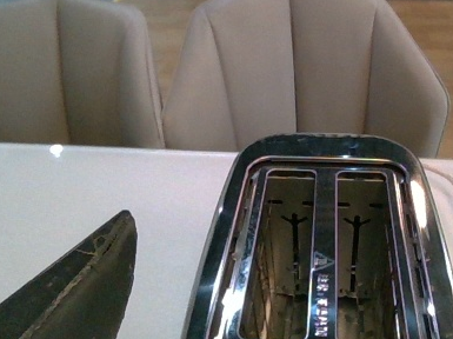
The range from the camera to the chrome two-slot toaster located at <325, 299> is 26 centimetres.
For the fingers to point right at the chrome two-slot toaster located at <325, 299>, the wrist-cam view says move down.
